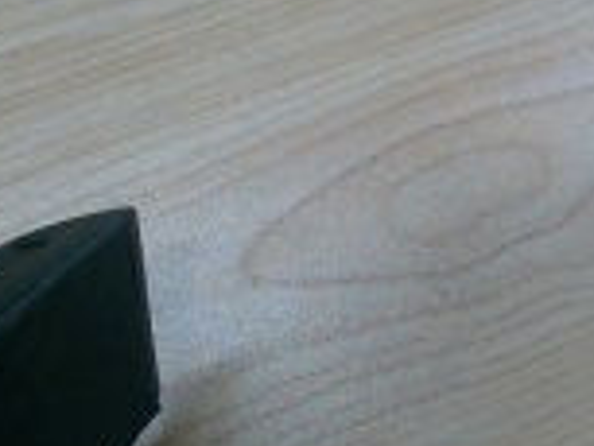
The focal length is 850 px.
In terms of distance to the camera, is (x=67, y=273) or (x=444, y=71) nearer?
(x=67, y=273)

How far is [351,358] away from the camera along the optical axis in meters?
0.106

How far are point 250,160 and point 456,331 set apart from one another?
3.8 cm

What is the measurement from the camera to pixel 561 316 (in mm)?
105

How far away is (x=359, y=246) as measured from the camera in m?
0.113

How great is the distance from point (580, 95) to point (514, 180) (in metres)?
0.019

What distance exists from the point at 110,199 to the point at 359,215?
0.109ft

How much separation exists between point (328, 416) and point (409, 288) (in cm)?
1.9

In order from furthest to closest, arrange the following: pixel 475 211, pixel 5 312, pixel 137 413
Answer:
1. pixel 475 211
2. pixel 137 413
3. pixel 5 312

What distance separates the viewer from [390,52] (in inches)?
5.05

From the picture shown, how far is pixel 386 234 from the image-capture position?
11.4cm

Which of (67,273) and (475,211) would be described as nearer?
(67,273)

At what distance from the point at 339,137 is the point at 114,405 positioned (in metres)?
0.053

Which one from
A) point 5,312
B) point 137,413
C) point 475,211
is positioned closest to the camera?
point 5,312

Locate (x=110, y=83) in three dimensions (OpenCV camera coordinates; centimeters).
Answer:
(-2.6, -2.0, 13.0)

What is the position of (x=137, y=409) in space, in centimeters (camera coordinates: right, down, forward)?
(-1.6, 1.9, 9.2)

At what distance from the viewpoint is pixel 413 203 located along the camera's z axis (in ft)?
0.379

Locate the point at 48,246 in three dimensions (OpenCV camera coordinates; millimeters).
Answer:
(-22, 2, 83)

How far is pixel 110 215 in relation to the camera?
0.088 meters

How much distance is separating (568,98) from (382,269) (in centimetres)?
3.9

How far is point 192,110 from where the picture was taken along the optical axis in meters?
0.126

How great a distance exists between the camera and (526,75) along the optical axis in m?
0.124
